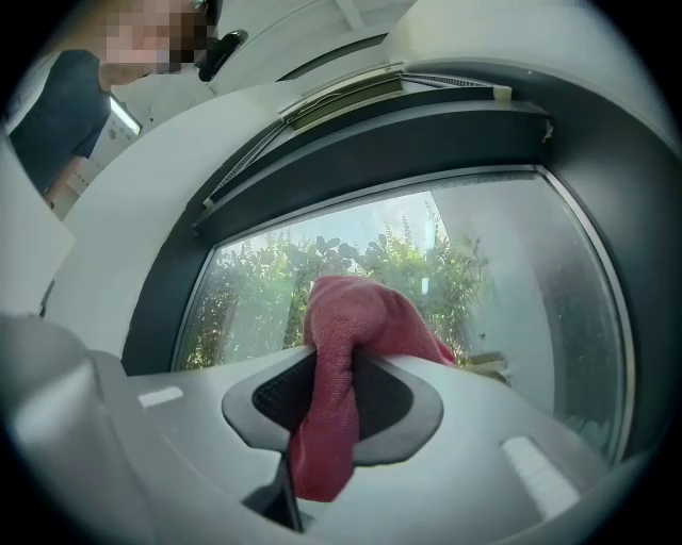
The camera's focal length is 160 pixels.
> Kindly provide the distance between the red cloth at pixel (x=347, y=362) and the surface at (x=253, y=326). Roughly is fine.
It comes to 24 cm.
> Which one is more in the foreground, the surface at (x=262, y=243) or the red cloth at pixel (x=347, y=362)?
The red cloth at pixel (x=347, y=362) is in front.
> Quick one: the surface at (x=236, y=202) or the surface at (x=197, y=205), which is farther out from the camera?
The surface at (x=197, y=205) is further away.
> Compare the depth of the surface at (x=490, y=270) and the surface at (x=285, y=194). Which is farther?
the surface at (x=285, y=194)
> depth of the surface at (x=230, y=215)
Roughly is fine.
Roughly 30 cm from the viewpoint.
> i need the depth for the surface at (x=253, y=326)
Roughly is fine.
Looks like 26 cm.
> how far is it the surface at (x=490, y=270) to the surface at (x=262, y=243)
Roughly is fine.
It's about 39 cm.
